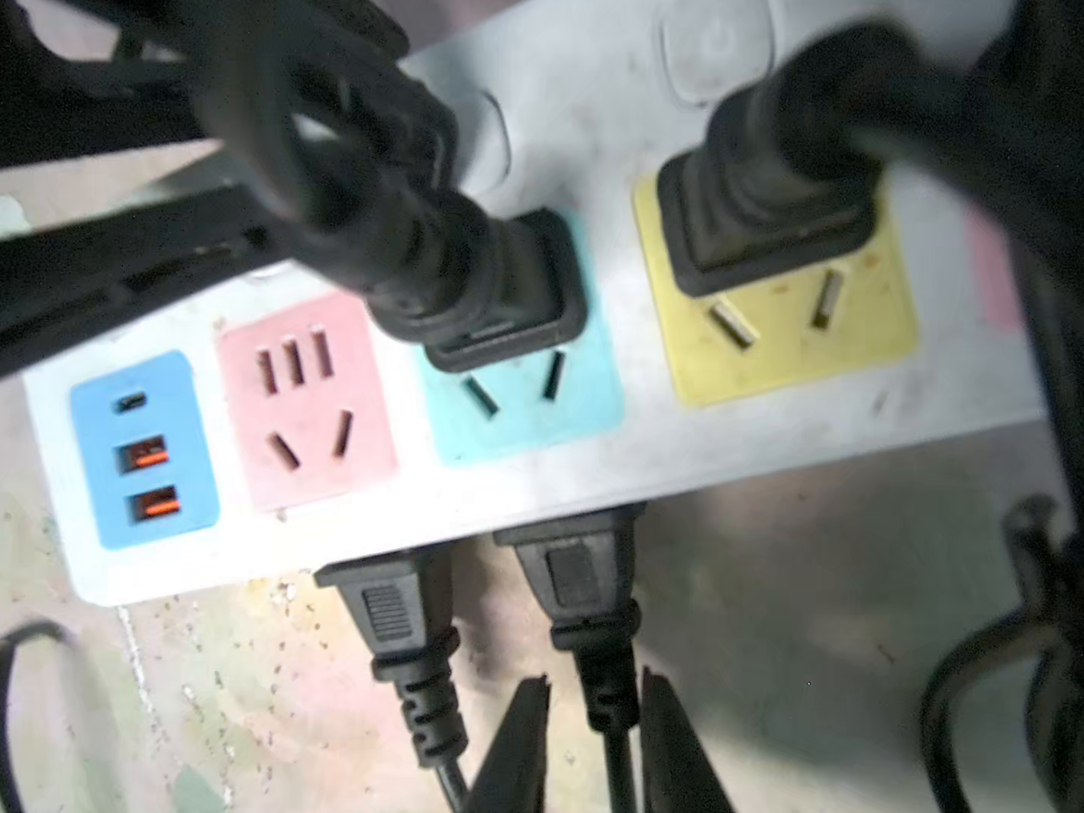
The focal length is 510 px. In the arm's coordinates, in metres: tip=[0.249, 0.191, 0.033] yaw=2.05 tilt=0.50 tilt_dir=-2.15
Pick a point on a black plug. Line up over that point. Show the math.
Black plug: pixel (572, 571)
Spot straight below the gripper: (579, 695)
Offset right in the image ≈ -0.001 m
Offset up in the image ≈ 0.022 m
Image right, in the arm's axes = (cos(yaw), sin(yaw)) = (cos(2.05), sin(2.05)) = (-0.461, 0.887)
Image up, in the arm's axes = (-sin(yaw), cos(yaw)) = (-0.887, -0.461)
Move = offset right × image right + offset up × image up = -0.001 × (-0.461, 0.887) + 0.022 × (-0.887, -0.461) = (-0.019, -0.011) m
New position = tip + move = (0.249, 0.191) + (-0.019, -0.011) = (0.230, 0.180) m
Distance to move = √((-0.019)² + (-0.011)²) = 0.022 m
Lined up to begin with (within 0.02 m)? 0.022 ≥ 0.02, so no
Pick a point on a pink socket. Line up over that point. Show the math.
Pink socket: pixel (302, 399)
Spot straight below the gripper: (579, 695)
Offset right in the image ≈ -0.053 m
Offset up in the image ≈ 0.050 m
Image right, in the arm's axes = (cos(yaw), sin(yaw)) = (cos(2.05), sin(2.05)) = (-0.461, 0.887)
Image up, in the arm's axes = (-sin(yaw), cos(yaw)) = (-0.887, -0.461)
Move = offset right × image right + offset up × image up = -0.053 × (-0.461, 0.887) + 0.050 × (-0.887, -0.461) = (-0.020, -0.070) m
New position = tip + move = (0.249, 0.191) + (-0.020, -0.070) = (0.229, 0.121) m
Distance to move = √((-0.020)² + (-0.070)²) = 0.073 m
Lined up to begin with (within 0.02 m)? 0.073 ≥ 0.02, so no
